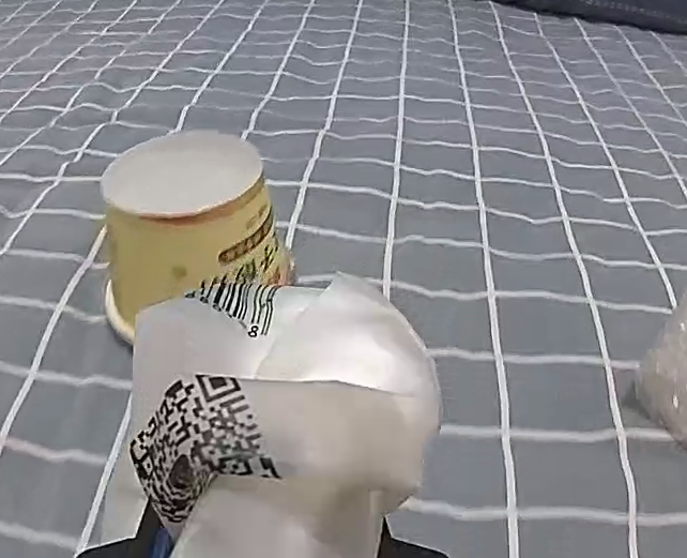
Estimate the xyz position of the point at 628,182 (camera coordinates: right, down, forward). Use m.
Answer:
(0.190, -0.066, 0.407)

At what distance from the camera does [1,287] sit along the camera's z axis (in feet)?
0.961

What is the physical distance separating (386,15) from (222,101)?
0.858 ft

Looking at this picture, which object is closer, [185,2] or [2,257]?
[2,257]

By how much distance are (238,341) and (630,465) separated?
0.193 m

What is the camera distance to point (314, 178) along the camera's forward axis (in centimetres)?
37.8

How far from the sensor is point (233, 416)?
90mm

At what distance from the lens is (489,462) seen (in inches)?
9.26

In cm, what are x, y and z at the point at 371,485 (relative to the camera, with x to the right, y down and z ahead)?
(0.5, 3.0, 9.4)

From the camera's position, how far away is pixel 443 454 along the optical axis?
23.8 centimetres

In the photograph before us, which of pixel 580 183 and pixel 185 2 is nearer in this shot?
pixel 580 183

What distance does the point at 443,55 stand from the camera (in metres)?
0.570

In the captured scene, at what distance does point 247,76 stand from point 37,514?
0.388m

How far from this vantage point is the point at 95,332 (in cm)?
27.8

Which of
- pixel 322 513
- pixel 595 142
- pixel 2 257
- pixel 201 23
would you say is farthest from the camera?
pixel 201 23

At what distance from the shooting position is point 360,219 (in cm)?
34.7

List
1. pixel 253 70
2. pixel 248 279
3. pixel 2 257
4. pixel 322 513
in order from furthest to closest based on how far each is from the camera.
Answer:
pixel 253 70
pixel 2 257
pixel 248 279
pixel 322 513

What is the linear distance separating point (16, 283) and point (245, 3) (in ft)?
1.559

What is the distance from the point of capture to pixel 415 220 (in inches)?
13.79

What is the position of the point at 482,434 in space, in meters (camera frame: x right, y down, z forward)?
(0.054, 0.058, 0.245)

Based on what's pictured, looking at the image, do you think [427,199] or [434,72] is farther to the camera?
[434,72]

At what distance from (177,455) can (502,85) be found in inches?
19.59

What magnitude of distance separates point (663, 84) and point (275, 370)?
0.609 metres
